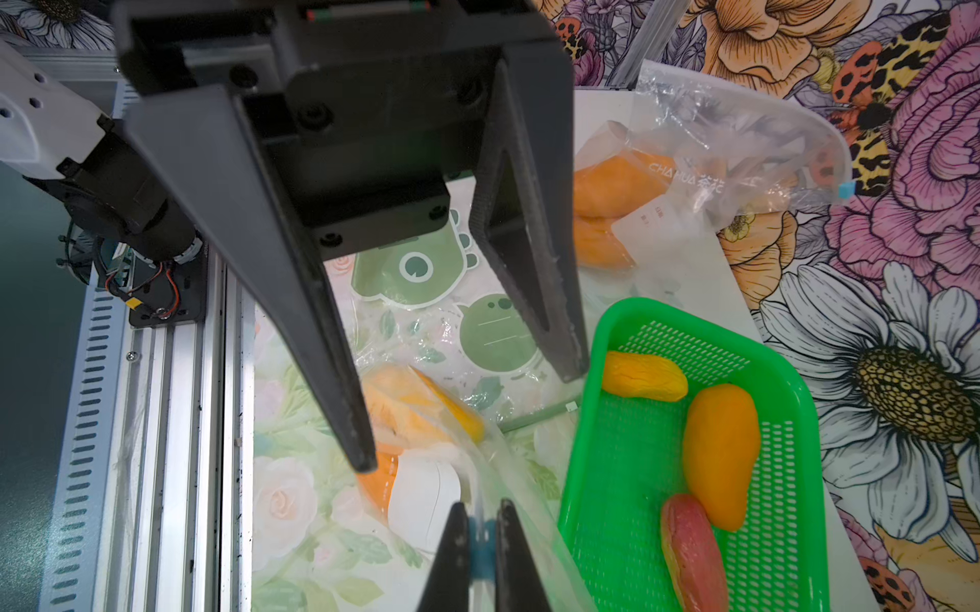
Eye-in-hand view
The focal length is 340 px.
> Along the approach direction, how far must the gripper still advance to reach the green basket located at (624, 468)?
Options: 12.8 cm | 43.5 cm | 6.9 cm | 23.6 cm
23.6 cm
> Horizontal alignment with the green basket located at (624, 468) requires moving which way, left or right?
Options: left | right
right
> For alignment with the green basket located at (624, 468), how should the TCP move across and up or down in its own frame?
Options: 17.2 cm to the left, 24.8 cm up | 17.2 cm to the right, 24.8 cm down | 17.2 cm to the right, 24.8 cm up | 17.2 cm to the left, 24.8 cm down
17.2 cm to the right, 24.8 cm down
